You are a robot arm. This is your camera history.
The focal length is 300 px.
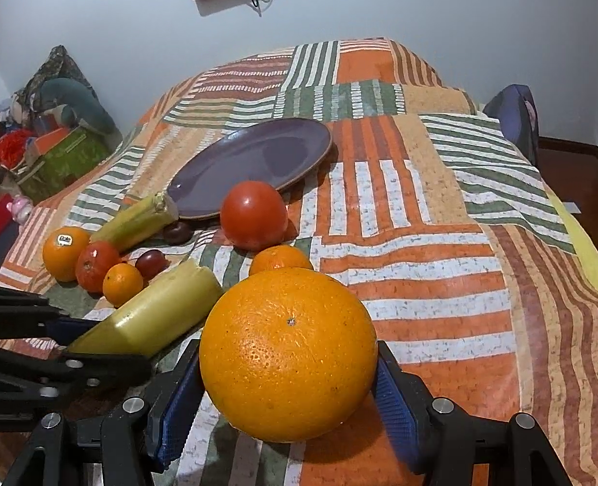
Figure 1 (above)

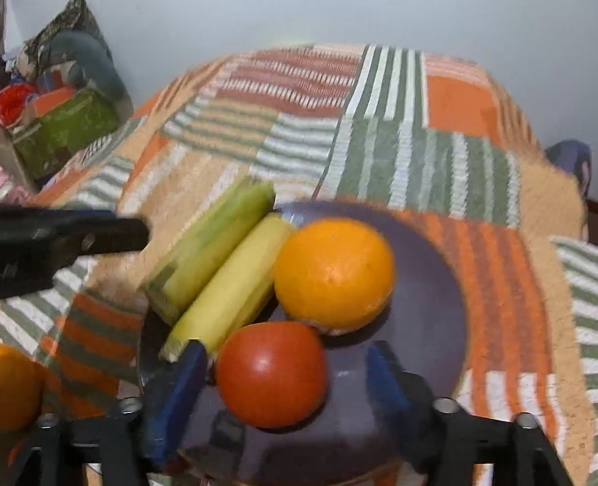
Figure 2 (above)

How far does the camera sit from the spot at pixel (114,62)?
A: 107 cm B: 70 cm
A
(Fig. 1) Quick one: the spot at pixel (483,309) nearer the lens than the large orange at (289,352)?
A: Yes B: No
B
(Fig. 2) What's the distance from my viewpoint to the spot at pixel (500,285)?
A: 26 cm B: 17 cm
B
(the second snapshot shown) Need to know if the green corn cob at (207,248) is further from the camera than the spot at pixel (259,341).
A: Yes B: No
A
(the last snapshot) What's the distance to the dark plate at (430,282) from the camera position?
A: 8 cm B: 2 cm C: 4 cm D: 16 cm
D
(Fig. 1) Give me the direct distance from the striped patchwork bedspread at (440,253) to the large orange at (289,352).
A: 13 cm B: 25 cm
A
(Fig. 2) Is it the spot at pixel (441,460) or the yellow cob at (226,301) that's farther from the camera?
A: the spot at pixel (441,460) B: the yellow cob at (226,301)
B
